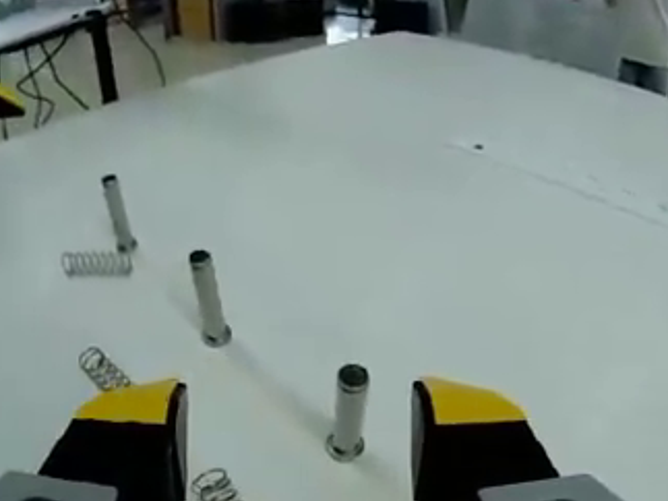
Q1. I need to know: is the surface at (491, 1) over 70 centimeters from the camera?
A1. Yes

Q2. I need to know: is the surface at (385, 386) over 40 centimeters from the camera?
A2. No

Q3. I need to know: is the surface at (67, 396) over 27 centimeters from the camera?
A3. No

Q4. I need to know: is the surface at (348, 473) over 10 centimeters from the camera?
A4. Yes

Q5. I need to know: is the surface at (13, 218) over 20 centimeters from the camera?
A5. Yes

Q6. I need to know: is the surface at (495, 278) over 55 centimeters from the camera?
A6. No

